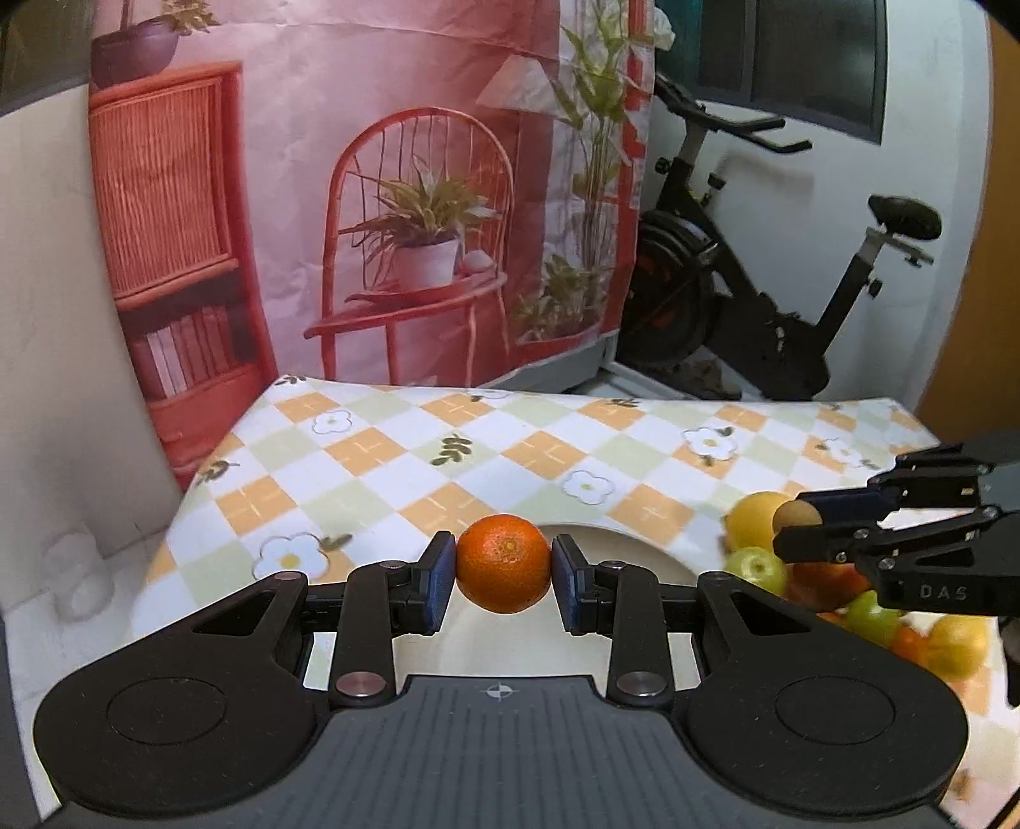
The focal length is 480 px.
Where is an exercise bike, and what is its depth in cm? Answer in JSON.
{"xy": [765, 307], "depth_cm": 100.2}
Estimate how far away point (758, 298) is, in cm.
102.2
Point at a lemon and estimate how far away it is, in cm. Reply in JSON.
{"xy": [750, 517], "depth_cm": 30.0}
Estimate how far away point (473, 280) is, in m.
0.91
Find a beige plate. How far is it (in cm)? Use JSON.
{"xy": [625, 549], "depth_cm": 30.0}
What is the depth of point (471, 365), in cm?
101.5
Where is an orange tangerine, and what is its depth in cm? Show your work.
Location: (504, 563)
Opposite edges: (503, 514), (503, 614)
Span in pixels = 614 − 514 = 100 px
Real span ≈ 3.2 cm
Distance = focal length × real span / span in pixels = 480 × 3.2 / 100 = 15.4 cm
